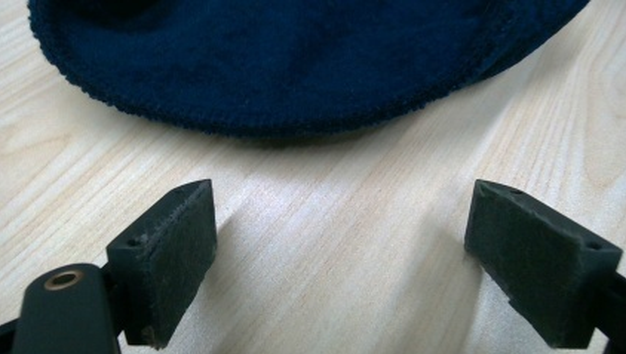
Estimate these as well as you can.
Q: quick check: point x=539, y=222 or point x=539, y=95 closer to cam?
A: Point x=539, y=222.
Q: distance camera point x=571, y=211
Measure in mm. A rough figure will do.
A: 111 mm.
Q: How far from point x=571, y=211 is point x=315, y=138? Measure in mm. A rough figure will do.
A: 94 mm.
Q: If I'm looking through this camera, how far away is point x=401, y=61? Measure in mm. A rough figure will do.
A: 124 mm.
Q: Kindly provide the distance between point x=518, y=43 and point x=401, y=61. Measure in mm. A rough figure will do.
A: 43 mm.
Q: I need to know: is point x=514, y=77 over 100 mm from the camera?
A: Yes.
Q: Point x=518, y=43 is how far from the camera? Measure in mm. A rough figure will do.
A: 118 mm.
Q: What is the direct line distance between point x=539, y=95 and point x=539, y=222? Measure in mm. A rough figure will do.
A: 94 mm.
